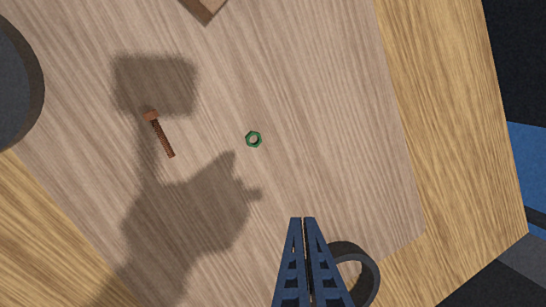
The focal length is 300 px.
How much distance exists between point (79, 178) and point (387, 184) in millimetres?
291

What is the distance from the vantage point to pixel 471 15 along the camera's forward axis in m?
0.30

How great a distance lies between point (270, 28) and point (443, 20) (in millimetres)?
178

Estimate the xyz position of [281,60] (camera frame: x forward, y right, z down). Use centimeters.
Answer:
(25.2, 0.8, -7.9)

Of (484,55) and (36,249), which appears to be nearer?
(36,249)

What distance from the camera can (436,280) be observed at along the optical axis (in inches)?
15.84

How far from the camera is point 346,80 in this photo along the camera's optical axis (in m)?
0.28

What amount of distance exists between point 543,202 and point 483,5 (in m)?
2.06

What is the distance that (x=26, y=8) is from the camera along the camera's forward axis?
193 millimetres

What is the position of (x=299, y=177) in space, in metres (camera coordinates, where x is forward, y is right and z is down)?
(0.289, 0.025, 0.024)

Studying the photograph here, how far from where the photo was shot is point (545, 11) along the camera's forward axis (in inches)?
18.63

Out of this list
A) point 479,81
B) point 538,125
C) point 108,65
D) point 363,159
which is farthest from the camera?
point 538,125

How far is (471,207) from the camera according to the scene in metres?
0.38

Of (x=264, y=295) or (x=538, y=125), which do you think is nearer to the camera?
(x=264, y=295)

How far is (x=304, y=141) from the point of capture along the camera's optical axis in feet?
0.92

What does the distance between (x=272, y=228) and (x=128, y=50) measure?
199 mm

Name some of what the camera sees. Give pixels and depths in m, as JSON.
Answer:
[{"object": "bolt", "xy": [159, 131], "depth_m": 0.232}, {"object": "nut", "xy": [256, 142], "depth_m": 0.262}]

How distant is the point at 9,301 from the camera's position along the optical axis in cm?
24.3
